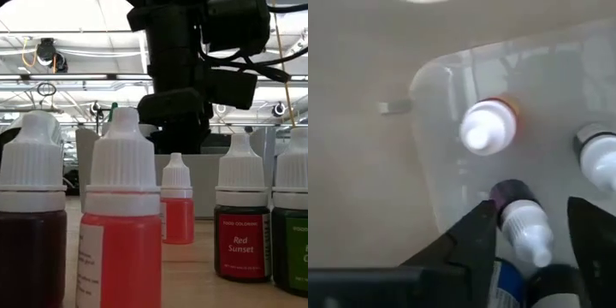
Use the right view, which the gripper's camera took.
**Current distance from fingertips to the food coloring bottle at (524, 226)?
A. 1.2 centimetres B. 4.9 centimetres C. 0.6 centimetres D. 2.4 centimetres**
D

